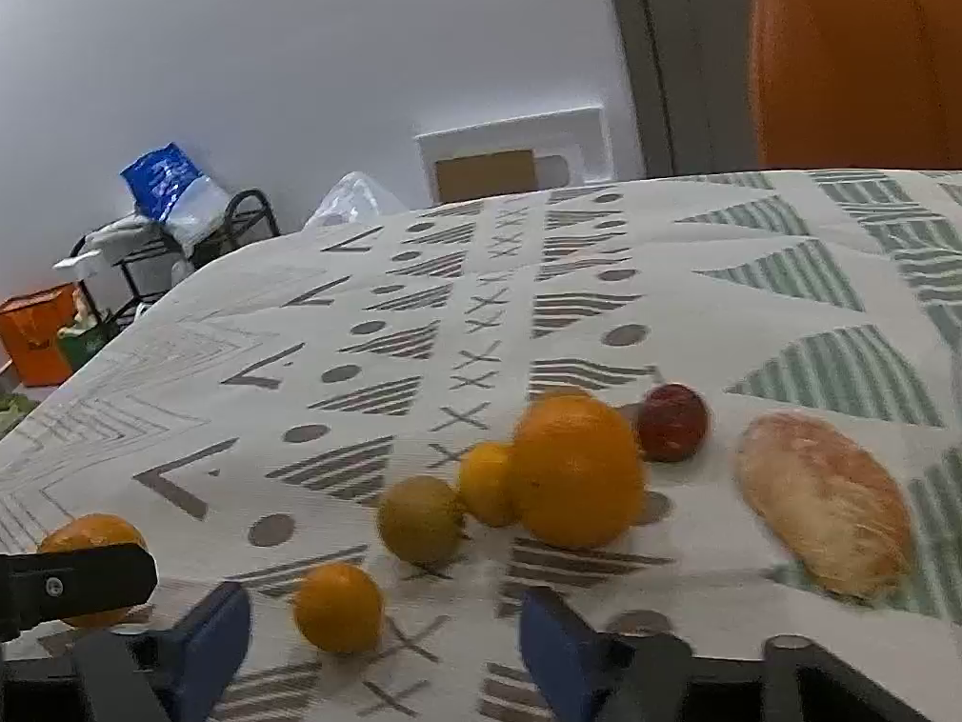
### Measured side to side, is the small orange larger than 40 mm?
no

### Planning a pinch grasp on the greenish fruit at pixel (x=419, y=520): how wide is it in mm?
27 mm

### The bread roll and the red fruit at pixel (x=674, y=420): which one is nearer to the camera?
the bread roll

### From the bread roll at pixel (x=827, y=504), how far is the small orange at pixel (x=335, y=609) in mm?
138 mm

### Estimate the distance that separates the red fruit at pixel (x=674, y=420) and the greenish fruit at pixel (x=419, y=520). Answer in mm.
87 mm

